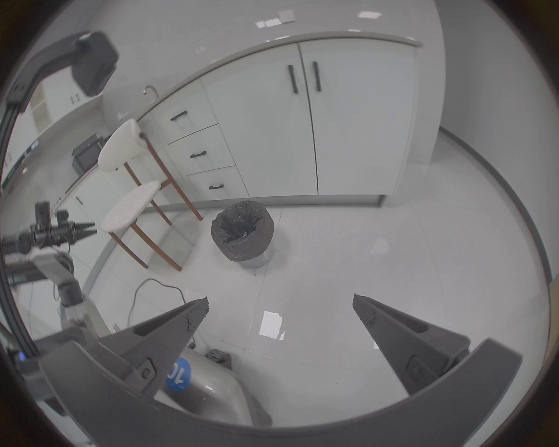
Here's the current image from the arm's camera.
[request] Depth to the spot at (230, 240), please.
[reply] 0.543 m from the camera.
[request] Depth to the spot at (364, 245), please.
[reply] 0.649 m from the camera.
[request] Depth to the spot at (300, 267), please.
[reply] 0.654 m from the camera.
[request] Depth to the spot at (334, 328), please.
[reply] 0.455 m from the camera.
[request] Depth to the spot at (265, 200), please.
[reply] 0.954 m from the camera.
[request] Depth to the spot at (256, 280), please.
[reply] 0.652 m from the camera.
